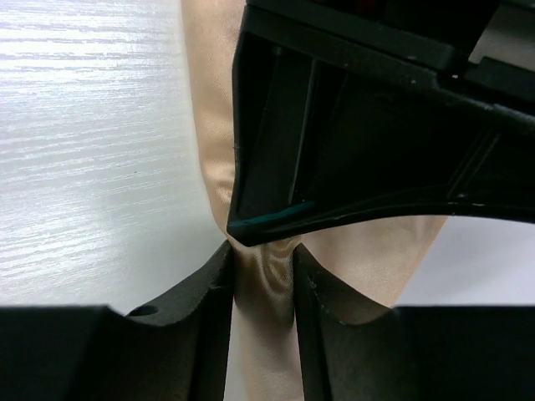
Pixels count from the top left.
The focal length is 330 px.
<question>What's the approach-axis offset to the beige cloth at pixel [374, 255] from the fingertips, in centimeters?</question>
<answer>1.3 centimeters.</answer>
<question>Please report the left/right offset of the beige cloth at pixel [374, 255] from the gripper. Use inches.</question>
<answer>2.4 inches to the right.</answer>
